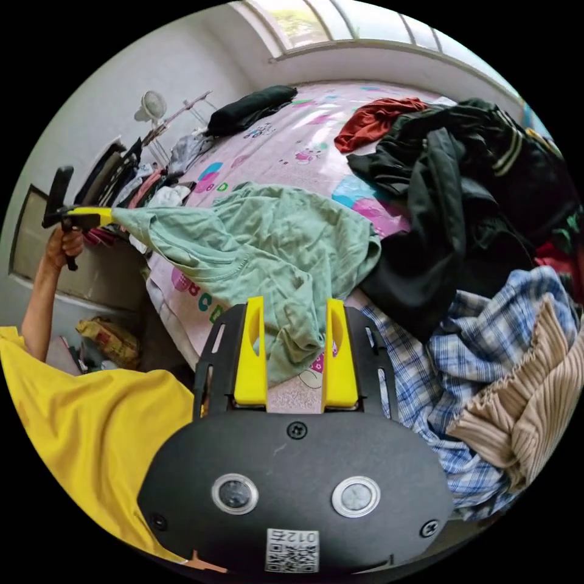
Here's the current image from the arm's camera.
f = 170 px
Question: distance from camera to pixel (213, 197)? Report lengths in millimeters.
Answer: approximately 615 mm

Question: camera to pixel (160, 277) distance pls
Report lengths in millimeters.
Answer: approximately 603 mm

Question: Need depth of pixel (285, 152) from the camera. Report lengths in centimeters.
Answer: approximately 57.2 cm

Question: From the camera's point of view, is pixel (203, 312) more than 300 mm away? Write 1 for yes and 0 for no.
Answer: 1

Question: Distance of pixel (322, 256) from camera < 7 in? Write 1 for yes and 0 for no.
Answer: 0

